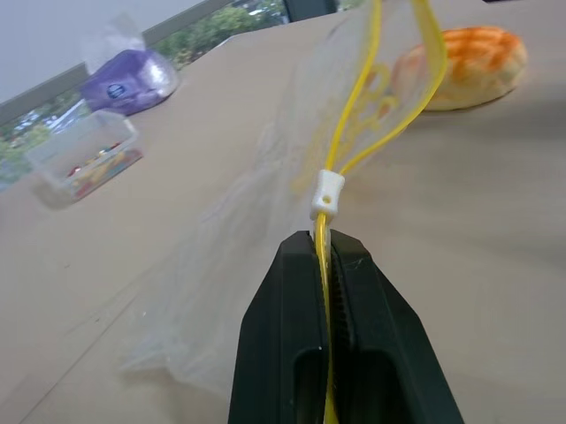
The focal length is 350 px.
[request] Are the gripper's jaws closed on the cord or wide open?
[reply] The jaws are closed on the cord.
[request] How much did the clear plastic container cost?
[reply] Can't tell from the photo
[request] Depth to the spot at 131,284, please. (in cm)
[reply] 21.2
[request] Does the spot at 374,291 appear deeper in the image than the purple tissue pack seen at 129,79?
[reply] no
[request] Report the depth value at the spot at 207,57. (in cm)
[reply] 64.1
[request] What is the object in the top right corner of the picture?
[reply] Something that looks like a bread bun
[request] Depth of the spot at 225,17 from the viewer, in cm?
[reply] 87.8
